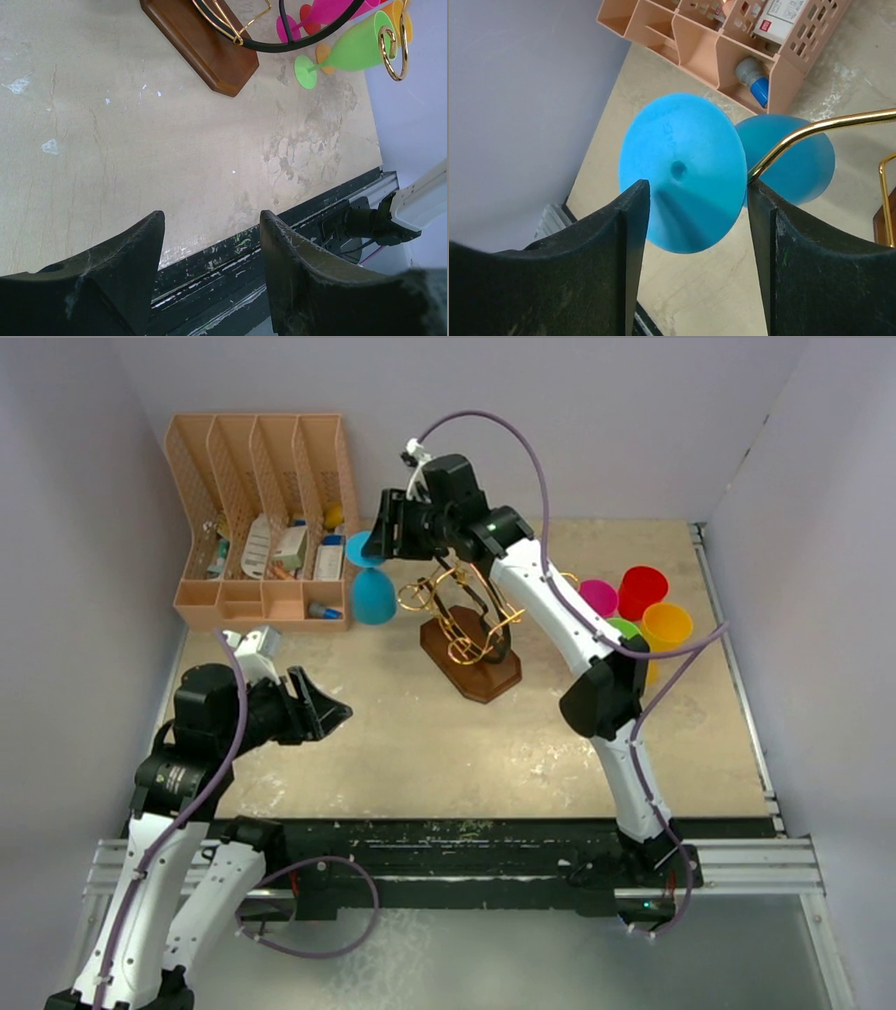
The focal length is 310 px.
Q: Along the direction of approach, how far does the bowl at <801, 159> lie ahead of the tips? Use cm. Just the number.
A: 4.6
Q: Test item: indicate whether the bowl at <801, 159> is located left or right of the gripper.
A: right
